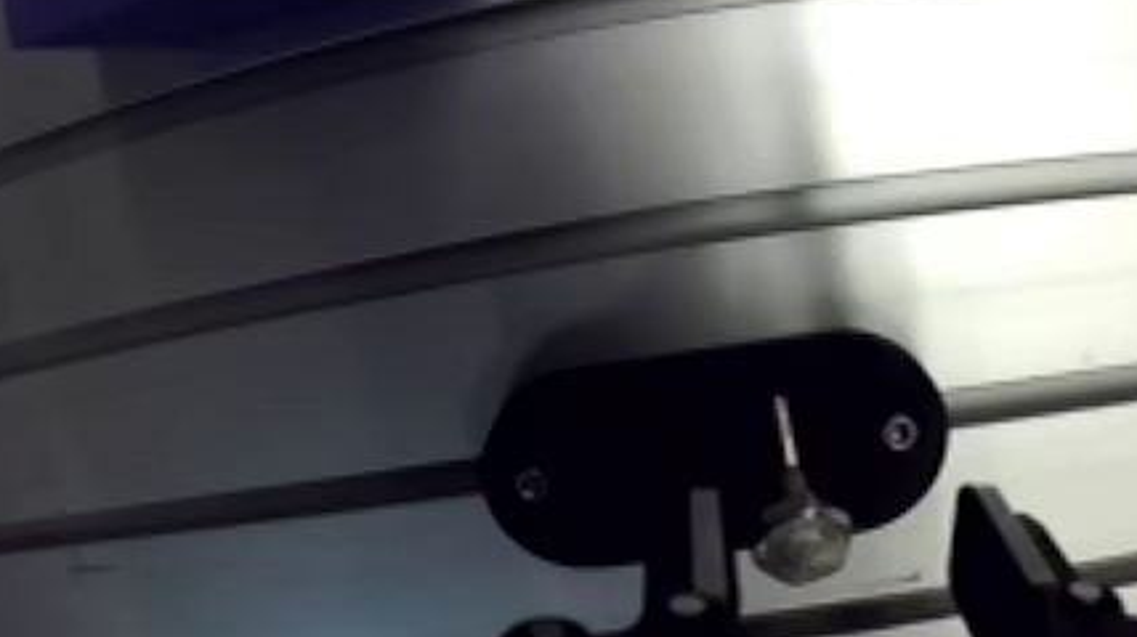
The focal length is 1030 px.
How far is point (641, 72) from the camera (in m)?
0.21
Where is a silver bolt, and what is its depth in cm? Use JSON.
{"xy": [800, 542], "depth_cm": 18.4}
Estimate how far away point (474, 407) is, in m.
0.23
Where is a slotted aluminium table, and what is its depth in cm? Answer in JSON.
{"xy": [1090, 266], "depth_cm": 21.6}
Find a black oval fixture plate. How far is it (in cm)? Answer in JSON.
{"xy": [702, 452], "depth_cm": 22.0}
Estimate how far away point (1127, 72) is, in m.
0.20
